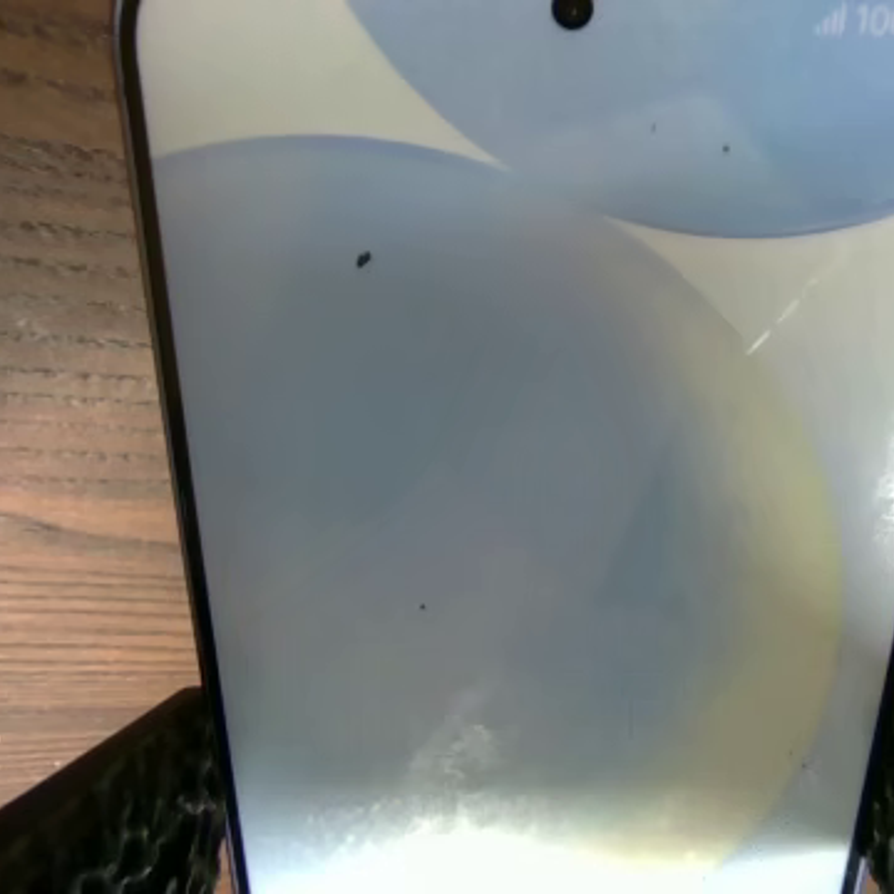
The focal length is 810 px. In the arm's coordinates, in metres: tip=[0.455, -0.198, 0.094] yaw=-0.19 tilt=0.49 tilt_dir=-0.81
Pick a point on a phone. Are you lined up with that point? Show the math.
Phone: pixel (567, 239)
Going straight down, the gripper lands at: (557, 733)
Error right in the image: about 0.007 m
Error up in the image: about 0.055 m
Image right, in the arm's axes = (cos(yaw), sin(yaw)) = (cos(-0.19), sin(-0.19)) = (0.982, -0.189)
Image up, in the arm's axes = (-sin(yaw), cos(yaw)) = (0.189, 0.982)
Move = error right * image right + error up * image up = 0.007 * (0.982, -0.189) + 0.055 * (0.189, 0.982) = (0.017, 0.053) m
Goal = tip + move = (0.455, -0.198) + (0.017, 0.053) = (0.472, -0.145) m
Distance to move = sqrt(0.017^2 + 0.053^2) = 0.056 m
Lined up (within 0.02 m)? 0.056 >= 0.02, so no
